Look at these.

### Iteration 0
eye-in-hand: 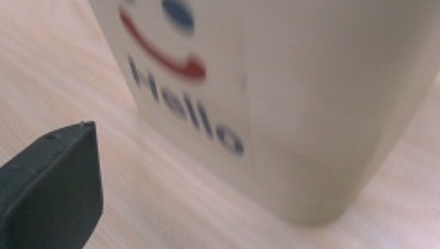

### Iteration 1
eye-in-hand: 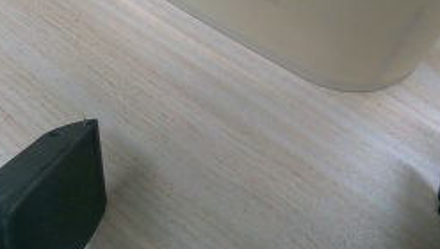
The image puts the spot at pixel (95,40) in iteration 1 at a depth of 12.5 cm.
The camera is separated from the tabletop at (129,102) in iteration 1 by 11.4 cm.
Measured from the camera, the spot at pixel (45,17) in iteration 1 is 13.0 cm away.
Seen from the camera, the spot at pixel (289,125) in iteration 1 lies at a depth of 10.8 cm.
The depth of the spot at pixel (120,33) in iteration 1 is 12.6 cm.
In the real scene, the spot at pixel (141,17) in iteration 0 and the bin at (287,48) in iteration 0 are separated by 6.4 cm, point to point.
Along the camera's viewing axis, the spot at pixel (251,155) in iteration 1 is 10.5 cm out.
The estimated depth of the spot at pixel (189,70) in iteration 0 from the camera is 14.4 cm.
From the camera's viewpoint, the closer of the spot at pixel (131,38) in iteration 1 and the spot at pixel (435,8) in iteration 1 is the spot at pixel (435,8) in iteration 1.
